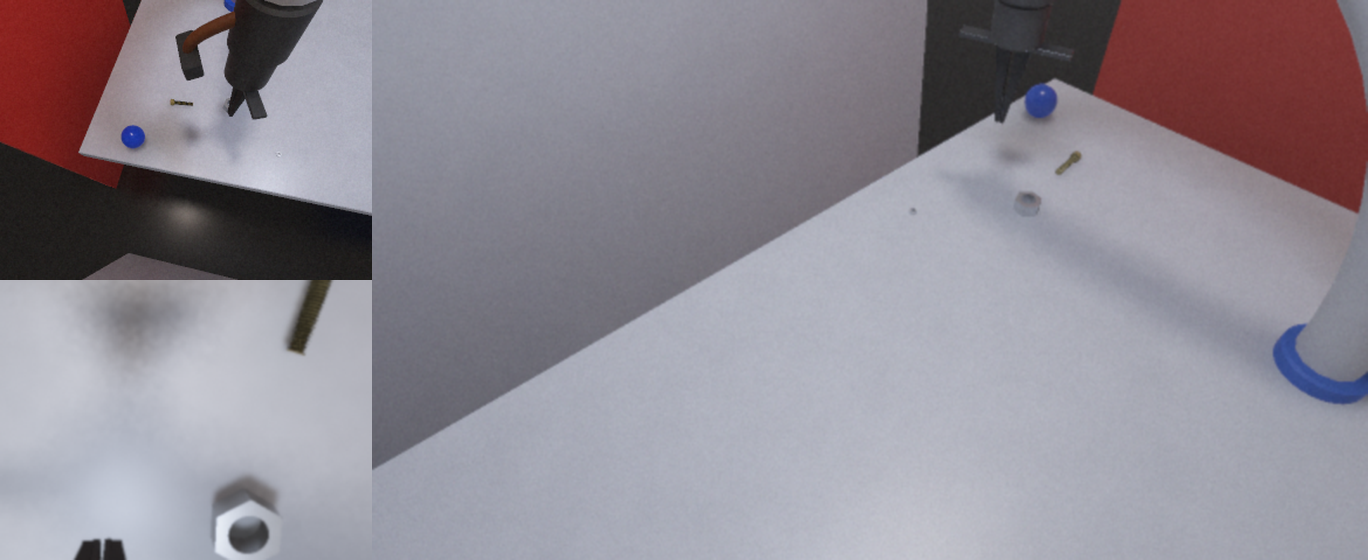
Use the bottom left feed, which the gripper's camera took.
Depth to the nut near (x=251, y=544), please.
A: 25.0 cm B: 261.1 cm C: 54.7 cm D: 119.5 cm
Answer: A: 25.0 cm
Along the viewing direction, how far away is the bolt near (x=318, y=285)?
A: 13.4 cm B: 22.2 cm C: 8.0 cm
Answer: B: 22.2 cm
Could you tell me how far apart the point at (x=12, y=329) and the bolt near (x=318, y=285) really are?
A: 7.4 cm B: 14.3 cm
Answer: B: 14.3 cm
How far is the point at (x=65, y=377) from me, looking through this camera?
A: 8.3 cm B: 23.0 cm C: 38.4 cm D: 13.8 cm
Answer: B: 23.0 cm
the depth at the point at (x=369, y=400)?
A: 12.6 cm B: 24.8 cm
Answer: B: 24.8 cm
